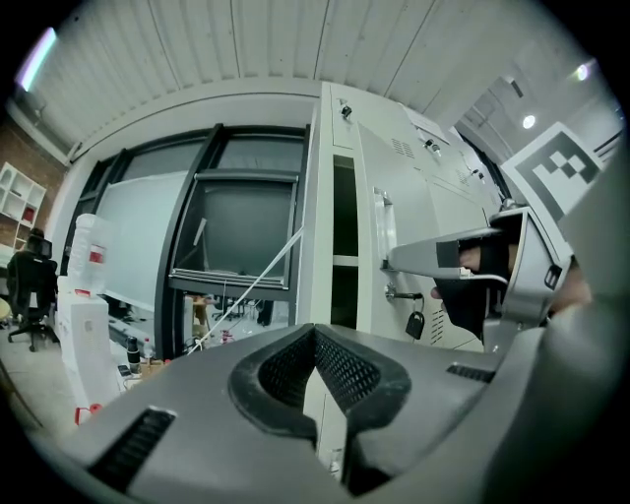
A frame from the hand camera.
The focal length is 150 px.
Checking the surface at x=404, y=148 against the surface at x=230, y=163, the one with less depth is the surface at x=404, y=148.
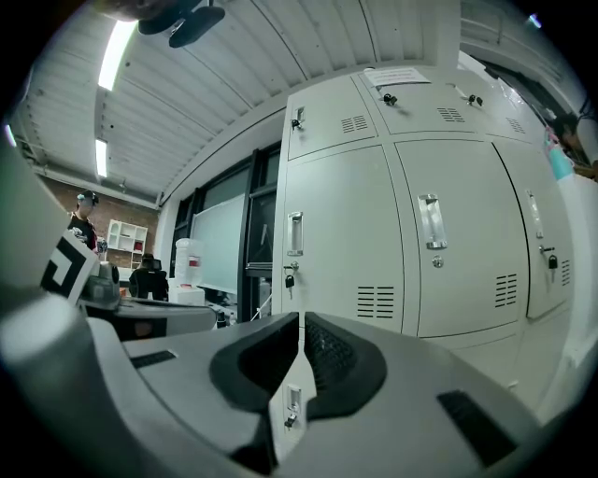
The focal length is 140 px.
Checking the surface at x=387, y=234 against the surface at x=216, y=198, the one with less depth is the surface at x=387, y=234.
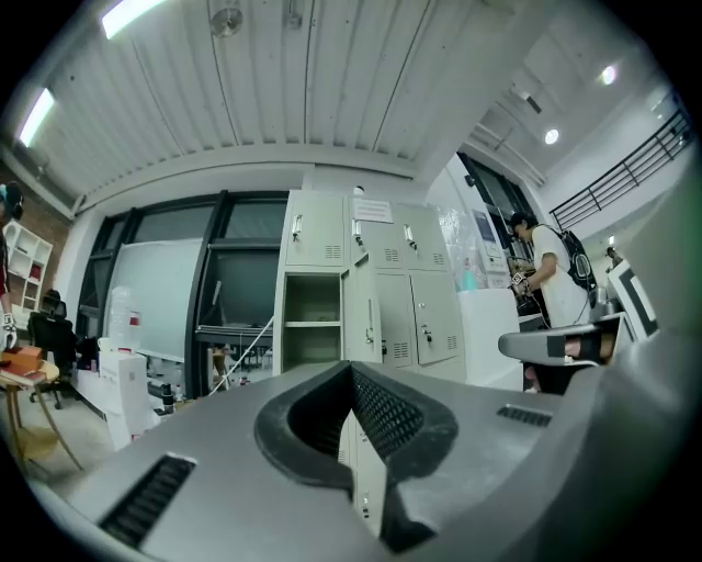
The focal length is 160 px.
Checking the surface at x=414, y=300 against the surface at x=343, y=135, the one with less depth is the surface at x=414, y=300.
